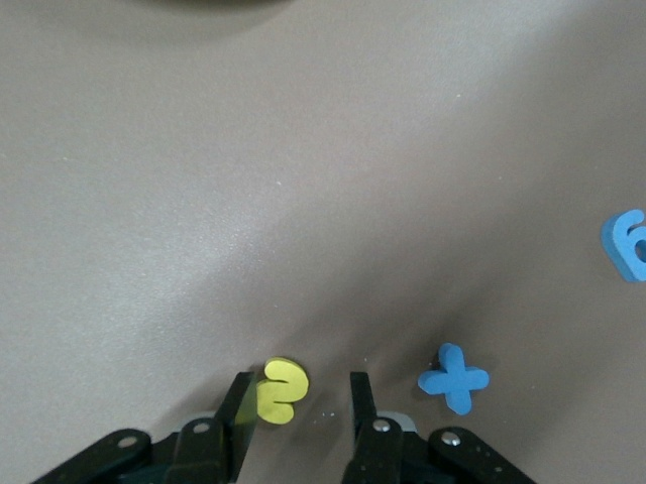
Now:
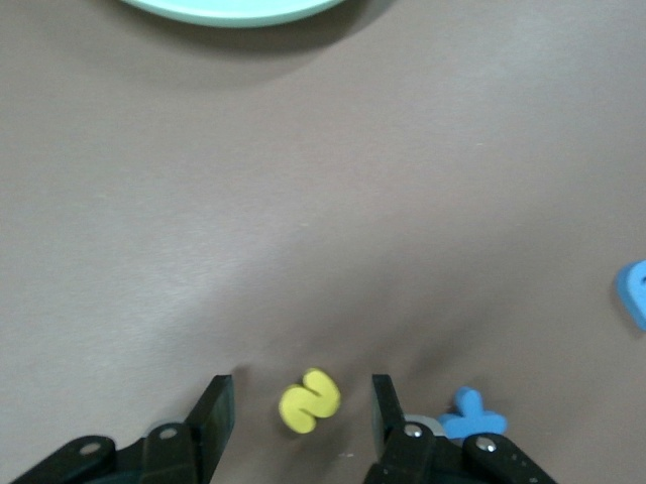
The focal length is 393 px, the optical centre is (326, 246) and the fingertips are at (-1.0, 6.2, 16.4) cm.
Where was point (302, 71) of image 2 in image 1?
[270, 23]
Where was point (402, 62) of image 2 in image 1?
[375, 11]
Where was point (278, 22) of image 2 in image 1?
out of view
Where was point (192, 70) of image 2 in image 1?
[154, 24]
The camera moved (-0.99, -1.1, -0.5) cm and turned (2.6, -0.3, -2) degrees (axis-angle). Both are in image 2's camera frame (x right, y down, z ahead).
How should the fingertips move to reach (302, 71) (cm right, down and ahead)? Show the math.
Same point in image 1: (270, 23)
Lens distortion: small
With the camera's turn undone = (270, 23) rotated by (-2.6, 0.3, 2) degrees = (281, 44)
Disparity in y = 44 - 71 = -27 px
Pixels from centre = 44 - 246 = -202 px
Depth = (focal length × move down - pixels from centre × move ahead) / disparity = (393 × (-1.1) - (-202) × (-0.5)) / (-27) = (-432.3 - 101) / (-27) = -533.3 / (-27) = 19.8 cm
Right of the camera = (x - centre x) × depth / focal length = (302 - 326) × 19.8 / 393 = -1.2 cm
Down from the camera = (y - centre y) × depth / focal length = (71 - 246) × 19.8 / 393 = -8.8 cm
From the fingertips = (right, down, depth) - fingertips = (-1.2, -8.8, 19.8) - (-1.0, 6.2, 16.4) = (-0.2, -15.0, 3.4) cm
Is that point where the fingertips would close? no
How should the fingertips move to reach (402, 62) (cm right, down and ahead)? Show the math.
Same point in image 1: (375, 11)
Lens distortion: small
With the camera's turn undone = (375, 11) rotated by (-2.6, 0.3, 2) degrees = (383, 36)
Disparity in y = 36 - 62 = -26 px
Pixels from centre = 36 - 246 = -210 px
Depth = (focal length × move down - pixels from centre × move ahead) / disparity = (393 × (-1.1) - (-210) × (-0.5)) / (-26) = (-432.3 - 105) / (-26) = -537.3 / (-26) = 20.7 cm
Right of the camera = (x - centre x) × depth / focal length = (402 - 326) × 20.7 / 393 = 4.0 cm
Down from the camera = (y - centre y) × depth / focal length = (62 - 246) × 20.7 / 393 = -9.7 cm
From the fingertips = (right, down, depth) - fingertips = (4.0, -9.7, 20.7) - (-1.0, 6.2, 16.4) = (5.0, -15.9, 4.3) cm
Is that point where the fingertips would close? no
